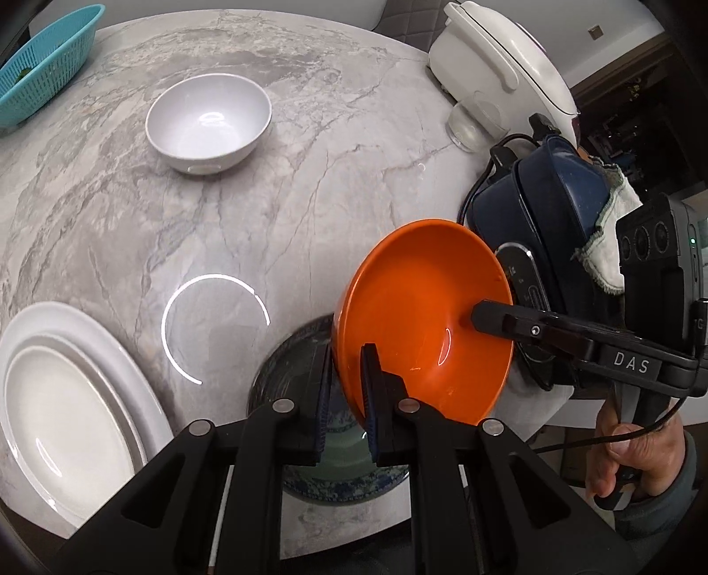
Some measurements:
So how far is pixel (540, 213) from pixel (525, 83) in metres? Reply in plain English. About 0.230 m.
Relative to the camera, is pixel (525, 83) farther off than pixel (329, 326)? Yep
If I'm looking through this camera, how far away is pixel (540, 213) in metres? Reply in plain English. Maybe 0.216 m.
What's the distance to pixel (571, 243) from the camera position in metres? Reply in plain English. 0.193 m from the camera.
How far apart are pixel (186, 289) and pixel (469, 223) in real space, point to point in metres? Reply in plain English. My estimate is 0.323 m.
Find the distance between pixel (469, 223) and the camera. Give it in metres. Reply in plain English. About 0.320 m.
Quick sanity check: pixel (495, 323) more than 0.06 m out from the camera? Yep
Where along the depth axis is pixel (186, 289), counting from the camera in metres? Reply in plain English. About 0.187 m.
